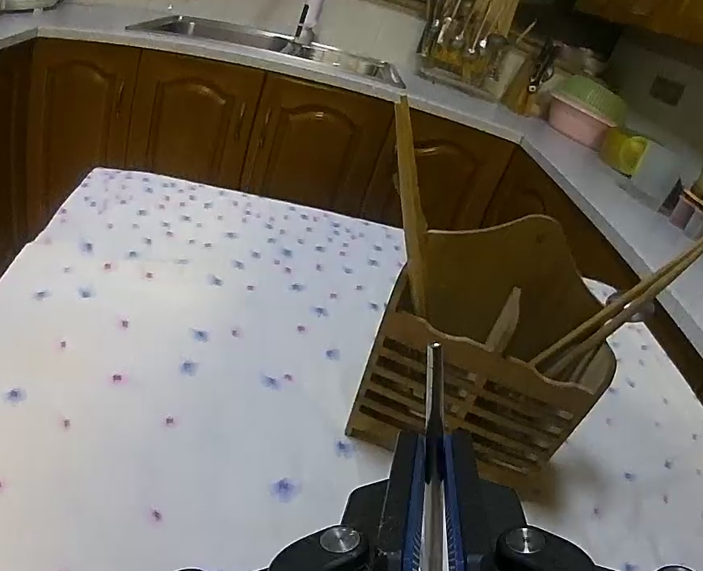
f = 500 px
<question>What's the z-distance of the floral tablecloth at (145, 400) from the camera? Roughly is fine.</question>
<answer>32 cm</answer>
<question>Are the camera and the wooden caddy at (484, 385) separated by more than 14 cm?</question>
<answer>yes</answer>
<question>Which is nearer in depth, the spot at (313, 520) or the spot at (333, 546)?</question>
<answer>the spot at (333, 546)</answer>
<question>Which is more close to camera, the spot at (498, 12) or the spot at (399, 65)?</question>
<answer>the spot at (498, 12)</answer>
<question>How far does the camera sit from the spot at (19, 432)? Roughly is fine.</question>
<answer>26 cm</answer>
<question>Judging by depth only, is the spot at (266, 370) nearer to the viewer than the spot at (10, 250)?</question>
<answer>yes</answer>
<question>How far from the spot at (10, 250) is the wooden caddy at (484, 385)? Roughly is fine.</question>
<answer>153 cm</answer>
